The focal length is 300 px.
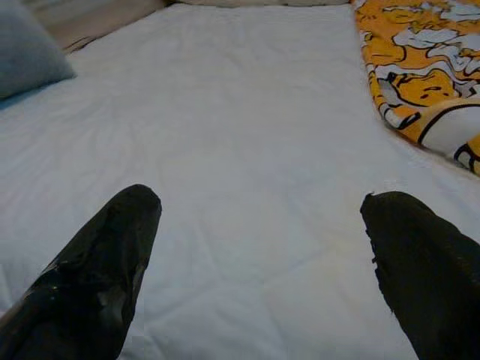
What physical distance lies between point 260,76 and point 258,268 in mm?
444

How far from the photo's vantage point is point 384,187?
36.6 cm

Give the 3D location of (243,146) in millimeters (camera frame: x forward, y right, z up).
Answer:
(445, 5, 47)

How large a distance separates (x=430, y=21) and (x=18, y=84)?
993mm

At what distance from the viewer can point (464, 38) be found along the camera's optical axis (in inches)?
27.94

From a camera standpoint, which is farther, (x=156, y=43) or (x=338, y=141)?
(x=156, y=43)

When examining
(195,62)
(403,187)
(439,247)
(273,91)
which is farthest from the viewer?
(195,62)

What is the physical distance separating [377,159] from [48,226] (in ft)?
1.363

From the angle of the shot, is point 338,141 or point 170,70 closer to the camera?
point 338,141

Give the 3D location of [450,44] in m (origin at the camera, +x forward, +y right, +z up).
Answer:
(0.687, 0.474, 0.301)

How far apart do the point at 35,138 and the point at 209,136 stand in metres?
0.273

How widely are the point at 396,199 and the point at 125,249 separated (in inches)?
2.96

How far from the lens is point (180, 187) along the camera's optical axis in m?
0.385

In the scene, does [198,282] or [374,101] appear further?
[374,101]

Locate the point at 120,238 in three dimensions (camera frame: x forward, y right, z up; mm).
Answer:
(72, -28, -14)

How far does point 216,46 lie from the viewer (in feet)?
2.563

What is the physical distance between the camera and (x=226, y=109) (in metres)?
0.532

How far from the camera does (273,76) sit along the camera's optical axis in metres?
0.627

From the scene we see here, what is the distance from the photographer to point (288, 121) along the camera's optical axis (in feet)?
1.611

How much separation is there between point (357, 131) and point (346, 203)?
0.155m

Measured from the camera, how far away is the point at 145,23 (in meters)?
0.979

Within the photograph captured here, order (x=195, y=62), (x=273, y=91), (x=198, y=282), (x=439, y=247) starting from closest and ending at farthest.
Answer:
(x=439, y=247)
(x=198, y=282)
(x=273, y=91)
(x=195, y=62)

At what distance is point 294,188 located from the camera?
1.226 feet
